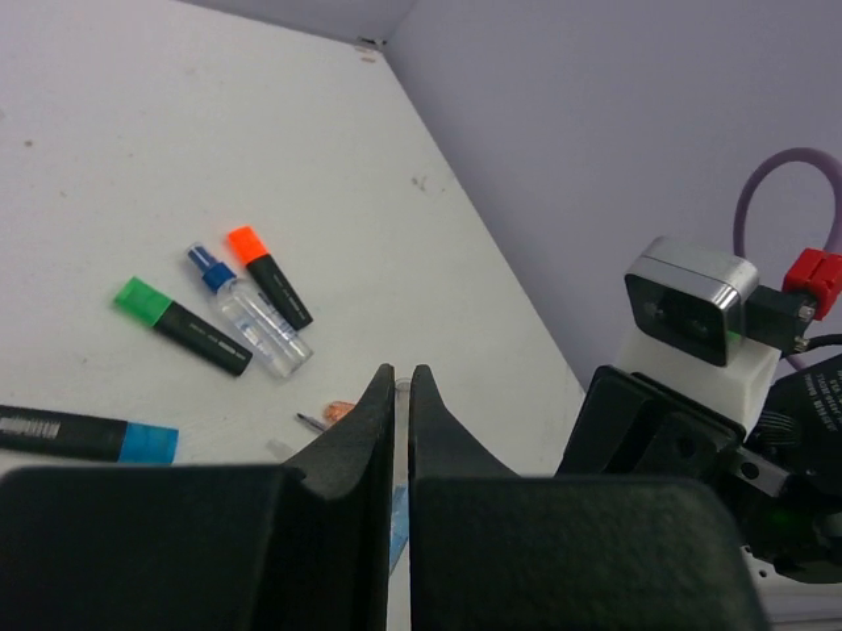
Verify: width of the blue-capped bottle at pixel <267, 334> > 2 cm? Yep
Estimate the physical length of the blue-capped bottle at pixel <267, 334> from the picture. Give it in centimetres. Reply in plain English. 12.8 cm end to end.
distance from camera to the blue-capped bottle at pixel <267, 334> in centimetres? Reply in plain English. The camera is 41.3 cm from the blue-capped bottle at pixel <267, 334>.
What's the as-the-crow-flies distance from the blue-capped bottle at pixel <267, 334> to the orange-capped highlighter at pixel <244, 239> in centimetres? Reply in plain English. It's about 9.9 cm.
